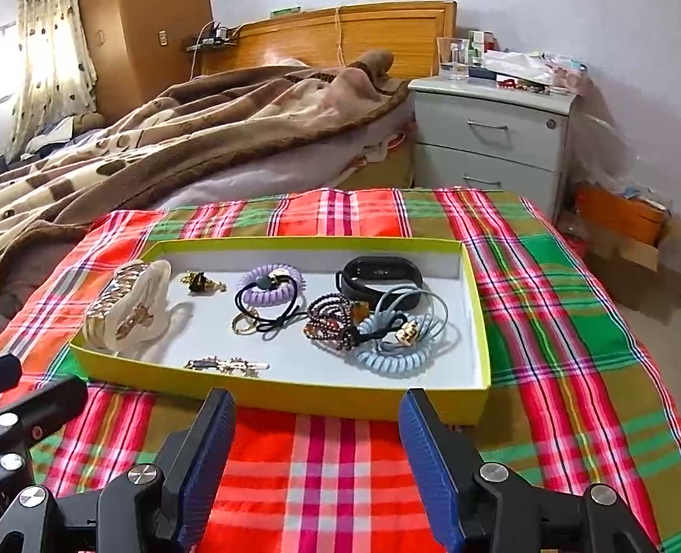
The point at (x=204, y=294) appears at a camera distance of 316 millimetres.
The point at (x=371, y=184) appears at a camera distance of 939 millimetres.
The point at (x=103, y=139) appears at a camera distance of 1026 millimetres.
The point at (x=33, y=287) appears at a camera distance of 473 millimetres.
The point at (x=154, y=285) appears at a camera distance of 285 millimetres.
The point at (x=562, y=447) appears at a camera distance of 180 millimetres.
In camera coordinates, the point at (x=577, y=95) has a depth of 891 millimetres.
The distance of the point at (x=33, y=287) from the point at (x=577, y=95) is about 1362 millimetres.
